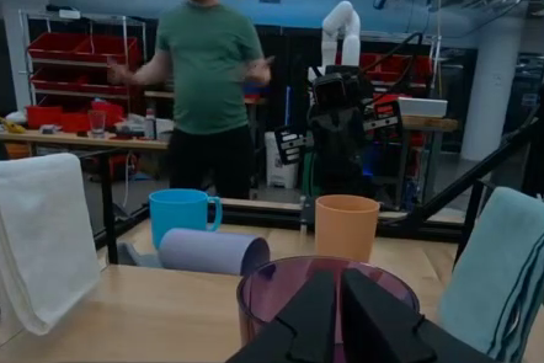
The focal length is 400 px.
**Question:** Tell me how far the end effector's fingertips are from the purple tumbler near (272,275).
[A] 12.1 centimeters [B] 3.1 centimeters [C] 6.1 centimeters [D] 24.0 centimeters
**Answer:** [C]

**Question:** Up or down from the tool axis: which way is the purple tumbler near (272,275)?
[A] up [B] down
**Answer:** [B]

